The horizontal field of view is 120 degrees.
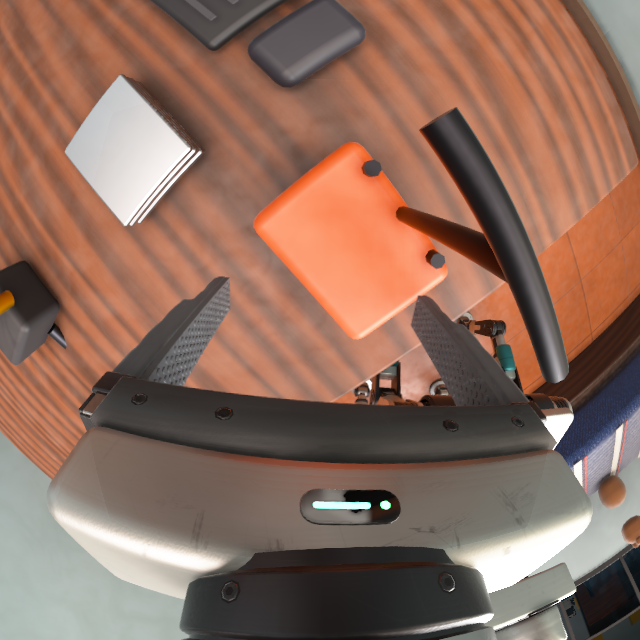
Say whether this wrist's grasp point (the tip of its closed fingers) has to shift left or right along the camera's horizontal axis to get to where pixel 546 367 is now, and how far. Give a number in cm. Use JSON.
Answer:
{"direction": "right", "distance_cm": 8.0}

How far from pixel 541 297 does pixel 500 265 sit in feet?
0.054

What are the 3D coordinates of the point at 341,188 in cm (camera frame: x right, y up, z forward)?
(1.5, 9.0, 19.6)

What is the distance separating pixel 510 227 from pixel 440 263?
5.77 inches

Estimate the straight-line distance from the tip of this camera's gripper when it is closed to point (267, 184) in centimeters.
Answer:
13.8

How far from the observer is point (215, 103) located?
228 millimetres

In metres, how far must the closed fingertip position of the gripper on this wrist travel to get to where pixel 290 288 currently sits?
0.110

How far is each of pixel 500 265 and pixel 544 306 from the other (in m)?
0.020

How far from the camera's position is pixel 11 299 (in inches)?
9.04

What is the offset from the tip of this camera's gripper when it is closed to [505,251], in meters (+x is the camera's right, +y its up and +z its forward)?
(0.048, 0.006, -0.137)

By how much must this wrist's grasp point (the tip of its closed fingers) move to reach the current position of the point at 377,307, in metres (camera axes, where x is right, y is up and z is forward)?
(0.042, -0.003, 0.026)

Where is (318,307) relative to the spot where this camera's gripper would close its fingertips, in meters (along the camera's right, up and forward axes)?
(-0.004, 0.001, 0.113)

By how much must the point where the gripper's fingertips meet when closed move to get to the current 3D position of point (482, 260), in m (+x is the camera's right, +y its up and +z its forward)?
(0.053, 0.008, -0.116)

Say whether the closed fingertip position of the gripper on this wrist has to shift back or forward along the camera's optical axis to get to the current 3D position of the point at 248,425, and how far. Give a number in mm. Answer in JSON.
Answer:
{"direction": "back", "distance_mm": 140}

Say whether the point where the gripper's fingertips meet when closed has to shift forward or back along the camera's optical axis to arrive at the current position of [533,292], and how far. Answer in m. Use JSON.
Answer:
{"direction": "back", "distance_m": 0.133}

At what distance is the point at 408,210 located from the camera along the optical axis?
0.591 feet

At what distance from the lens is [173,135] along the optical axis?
207 millimetres

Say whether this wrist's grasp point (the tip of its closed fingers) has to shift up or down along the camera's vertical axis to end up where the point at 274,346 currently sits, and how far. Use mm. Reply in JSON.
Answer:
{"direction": "down", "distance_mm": 42}

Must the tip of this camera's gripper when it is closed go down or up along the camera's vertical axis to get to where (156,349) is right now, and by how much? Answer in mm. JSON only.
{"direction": "down", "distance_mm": 24}

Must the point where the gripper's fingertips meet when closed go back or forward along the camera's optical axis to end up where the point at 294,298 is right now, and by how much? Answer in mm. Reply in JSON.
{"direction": "forward", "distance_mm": 108}
